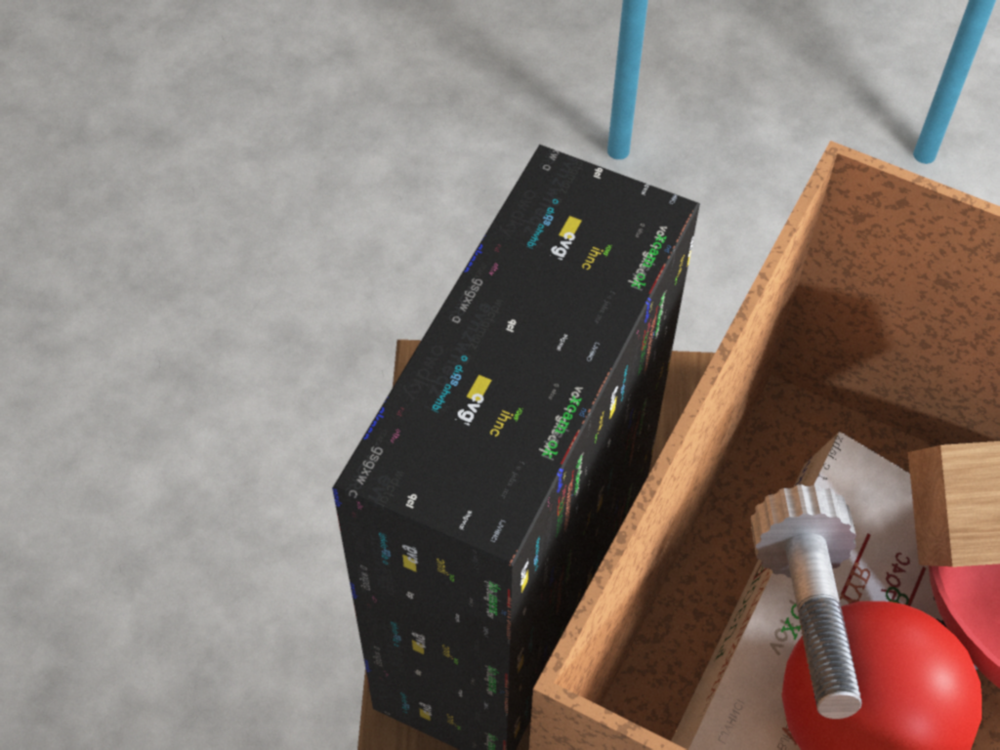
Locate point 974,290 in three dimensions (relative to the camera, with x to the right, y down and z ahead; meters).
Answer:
(0.196, -0.035, 0.632)

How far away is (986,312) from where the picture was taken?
2.094 ft

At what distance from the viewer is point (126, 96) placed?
193.7 cm

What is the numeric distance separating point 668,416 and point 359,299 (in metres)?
1.067

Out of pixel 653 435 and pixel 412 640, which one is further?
pixel 653 435

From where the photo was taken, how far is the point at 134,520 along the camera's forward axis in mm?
1622

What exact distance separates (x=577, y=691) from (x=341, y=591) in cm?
104.4

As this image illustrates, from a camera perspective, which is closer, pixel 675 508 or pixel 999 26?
pixel 675 508

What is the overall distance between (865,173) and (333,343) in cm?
118.2

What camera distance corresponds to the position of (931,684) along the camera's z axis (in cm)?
54.3

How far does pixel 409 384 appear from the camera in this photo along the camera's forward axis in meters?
0.507

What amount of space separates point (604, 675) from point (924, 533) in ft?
0.458

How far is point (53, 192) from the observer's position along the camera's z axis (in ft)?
6.083

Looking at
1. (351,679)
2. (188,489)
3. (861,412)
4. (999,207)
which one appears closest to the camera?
(999,207)

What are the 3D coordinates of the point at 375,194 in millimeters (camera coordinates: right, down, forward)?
(-151, -219, 1856)

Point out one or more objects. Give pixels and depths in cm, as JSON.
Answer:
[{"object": "bolt", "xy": [808, 556], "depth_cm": 57.0}]

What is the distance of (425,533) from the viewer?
0.483 m

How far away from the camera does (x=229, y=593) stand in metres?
1.578
